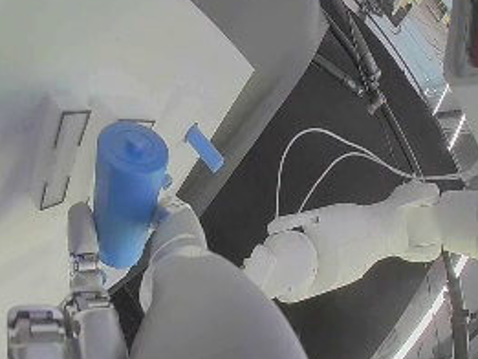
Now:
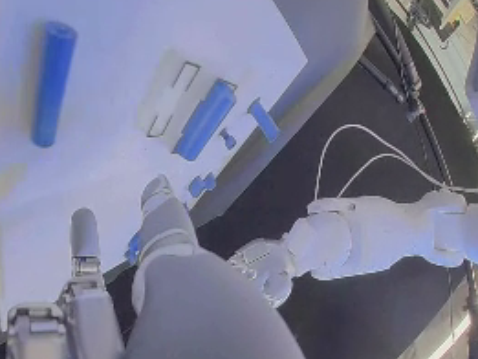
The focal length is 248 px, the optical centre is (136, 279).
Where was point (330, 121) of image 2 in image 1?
[287, 129]
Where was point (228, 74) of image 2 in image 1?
[139, 108]
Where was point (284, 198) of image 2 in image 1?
[245, 215]
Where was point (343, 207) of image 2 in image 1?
[306, 222]
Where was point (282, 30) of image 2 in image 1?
[213, 39]
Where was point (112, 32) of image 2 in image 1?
out of view
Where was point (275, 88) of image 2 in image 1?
[218, 108]
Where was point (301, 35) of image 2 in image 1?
[240, 43]
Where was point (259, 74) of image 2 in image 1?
[190, 97]
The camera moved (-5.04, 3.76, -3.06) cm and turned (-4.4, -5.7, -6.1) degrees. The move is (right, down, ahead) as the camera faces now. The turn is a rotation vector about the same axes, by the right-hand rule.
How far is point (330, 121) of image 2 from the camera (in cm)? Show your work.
In image 1: (287, 129)
Lens distortion: too large to triangulate
Depth: about 52.8 cm
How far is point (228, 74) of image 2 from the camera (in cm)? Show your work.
In image 1: (139, 108)
Lens distortion: too large to triangulate
Depth: about 18.9 cm
